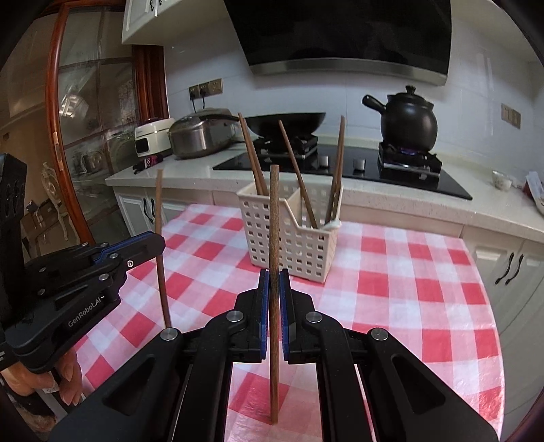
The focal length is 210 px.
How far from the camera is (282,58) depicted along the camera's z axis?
707 mm

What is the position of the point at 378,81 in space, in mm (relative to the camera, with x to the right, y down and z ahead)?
(480, -652, 704)

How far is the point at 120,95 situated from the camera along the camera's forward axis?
0.90m

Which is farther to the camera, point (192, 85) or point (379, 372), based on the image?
point (192, 85)

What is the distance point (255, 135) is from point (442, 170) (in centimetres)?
93.7

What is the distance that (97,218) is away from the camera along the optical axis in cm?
100.4

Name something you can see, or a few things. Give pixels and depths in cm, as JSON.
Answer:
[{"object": "white perforated utensil basket", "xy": [292, 238], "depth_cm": 31.2}]

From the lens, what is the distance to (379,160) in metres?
0.64

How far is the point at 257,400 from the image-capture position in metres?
0.18

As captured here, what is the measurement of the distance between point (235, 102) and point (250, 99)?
0.298 ft

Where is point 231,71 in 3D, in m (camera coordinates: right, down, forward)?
(-0.233, -0.848, 0.918)

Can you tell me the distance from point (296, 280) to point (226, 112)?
0.90 m

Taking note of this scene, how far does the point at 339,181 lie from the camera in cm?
30.8

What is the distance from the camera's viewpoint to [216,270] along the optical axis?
1.257 feet

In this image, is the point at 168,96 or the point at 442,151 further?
the point at 168,96

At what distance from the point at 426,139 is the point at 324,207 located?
0.47 m

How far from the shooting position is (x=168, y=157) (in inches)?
40.16

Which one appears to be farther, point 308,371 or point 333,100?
point 333,100
